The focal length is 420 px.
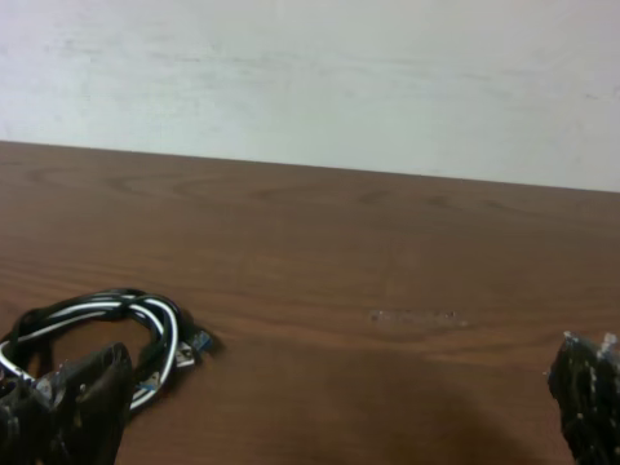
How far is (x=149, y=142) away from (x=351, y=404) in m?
0.518

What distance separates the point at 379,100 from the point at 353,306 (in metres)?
0.320

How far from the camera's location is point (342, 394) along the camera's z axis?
0.288 metres

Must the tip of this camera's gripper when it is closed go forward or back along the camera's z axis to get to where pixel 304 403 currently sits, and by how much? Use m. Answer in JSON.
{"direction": "forward", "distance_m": 0.188}

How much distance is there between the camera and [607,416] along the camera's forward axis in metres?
0.075

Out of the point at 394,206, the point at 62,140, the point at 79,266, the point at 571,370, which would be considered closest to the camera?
the point at 571,370

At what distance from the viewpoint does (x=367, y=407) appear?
0.279m

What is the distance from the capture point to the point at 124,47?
1.894 ft

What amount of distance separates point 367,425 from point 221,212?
0.309 m

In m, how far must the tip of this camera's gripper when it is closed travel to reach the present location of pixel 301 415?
0.199

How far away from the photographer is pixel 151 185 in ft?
1.826

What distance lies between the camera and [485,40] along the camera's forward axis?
1.666 feet

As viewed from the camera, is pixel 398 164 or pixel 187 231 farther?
pixel 398 164

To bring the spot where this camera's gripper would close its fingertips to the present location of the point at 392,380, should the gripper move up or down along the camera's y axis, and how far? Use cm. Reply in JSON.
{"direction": "down", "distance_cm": 7.2}

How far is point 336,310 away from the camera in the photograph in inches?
14.13

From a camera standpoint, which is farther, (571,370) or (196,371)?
(196,371)

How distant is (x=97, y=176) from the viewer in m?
0.576

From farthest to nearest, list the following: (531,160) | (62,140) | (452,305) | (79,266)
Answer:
(62,140)
(531,160)
(79,266)
(452,305)

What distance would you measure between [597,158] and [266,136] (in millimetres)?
468

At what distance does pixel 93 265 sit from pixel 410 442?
323mm

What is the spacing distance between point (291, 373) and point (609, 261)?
1.183 ft

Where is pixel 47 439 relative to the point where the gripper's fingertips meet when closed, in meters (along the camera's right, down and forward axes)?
(-0.048, -0.001, -0.025)

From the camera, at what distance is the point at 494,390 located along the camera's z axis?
290mm

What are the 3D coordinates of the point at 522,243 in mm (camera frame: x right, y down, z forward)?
(237, 12, 452)

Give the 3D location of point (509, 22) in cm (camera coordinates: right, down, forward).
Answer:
(24.4, -25.7, 49.4)

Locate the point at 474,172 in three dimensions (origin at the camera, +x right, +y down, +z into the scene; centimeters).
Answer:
(24.0, -8.7, 59.5)

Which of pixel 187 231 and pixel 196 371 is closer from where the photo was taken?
pixel 196 371
